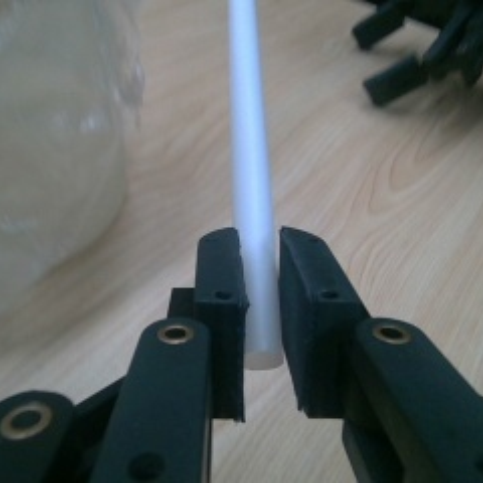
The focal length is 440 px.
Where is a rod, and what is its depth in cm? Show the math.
Pixel: (252, 151)
Edges: (233, 186), (269, 183)
Apparent size = sqrt((269 - 233)^2 + (186 - 183)^2) = 36 px
Real size: about 1.0 cm
Depth = focal length * real size / apparent size = 440 * 1.0 / 36 = 12.2 cm
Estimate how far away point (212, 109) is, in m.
0.311
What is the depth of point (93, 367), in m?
0.178
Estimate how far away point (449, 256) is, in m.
0.241
